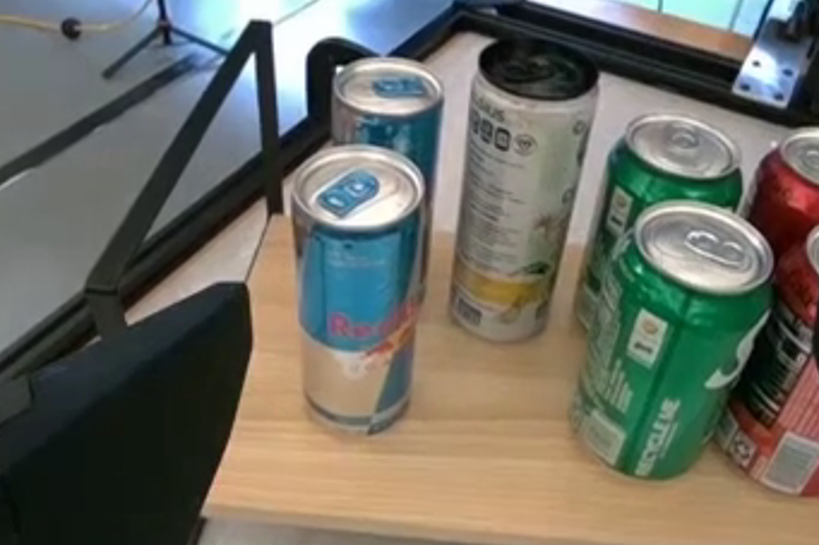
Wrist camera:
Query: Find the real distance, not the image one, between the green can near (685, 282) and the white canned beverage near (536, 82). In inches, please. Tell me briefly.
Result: About 4.2in apart.
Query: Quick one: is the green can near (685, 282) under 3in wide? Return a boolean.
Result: true
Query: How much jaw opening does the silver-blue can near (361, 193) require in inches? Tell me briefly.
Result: Roughly 2.0in.
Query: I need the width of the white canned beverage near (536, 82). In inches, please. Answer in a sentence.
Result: My estimate is 2.1in.
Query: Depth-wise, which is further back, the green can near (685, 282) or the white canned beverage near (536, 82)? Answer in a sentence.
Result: The more distant is the white canned beverage.
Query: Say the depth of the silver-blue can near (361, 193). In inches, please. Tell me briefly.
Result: 11.8in, roughly.
